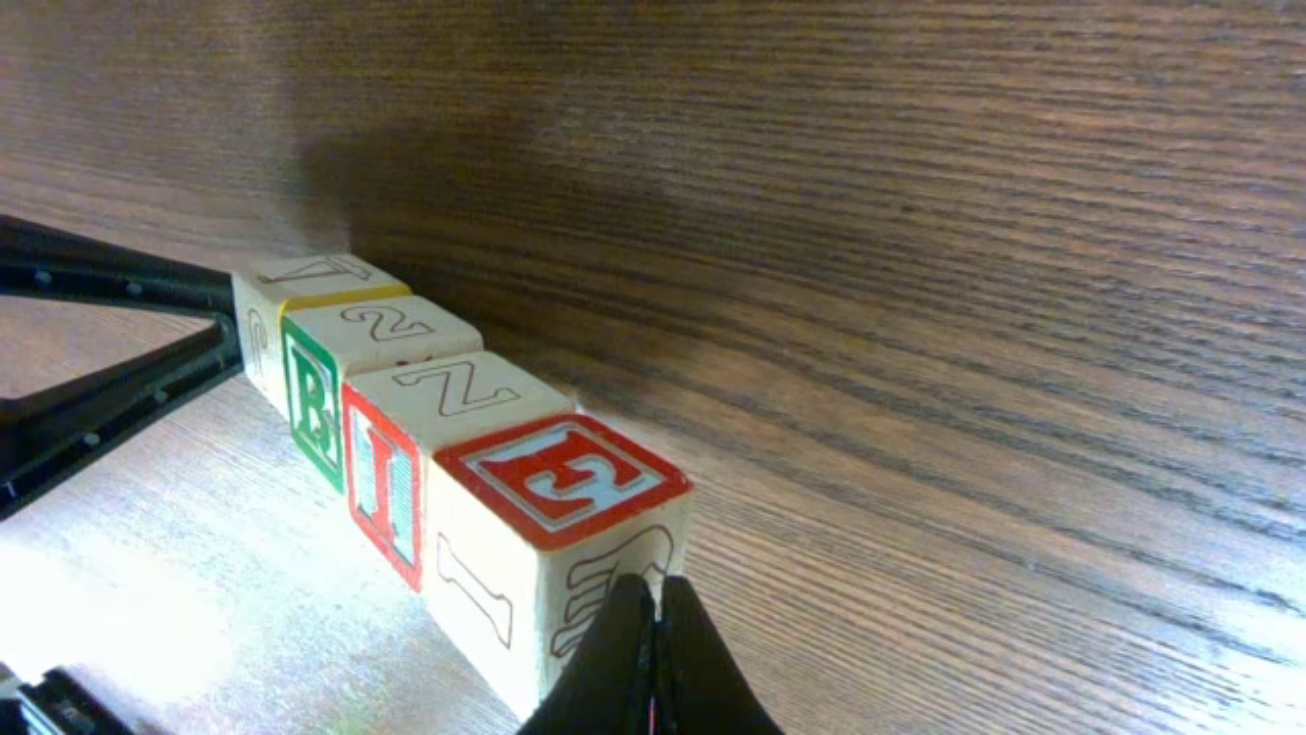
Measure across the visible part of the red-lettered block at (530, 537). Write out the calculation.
Real size ≈ 4.3 cm
Edge pixels: (441, 623), (632, 441)
Size in pixels = √((632 - 441)² + (623 - 441)²) = 264 px
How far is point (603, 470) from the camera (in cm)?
10.3
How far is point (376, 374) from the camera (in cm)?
12.4
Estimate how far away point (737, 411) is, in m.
0.13
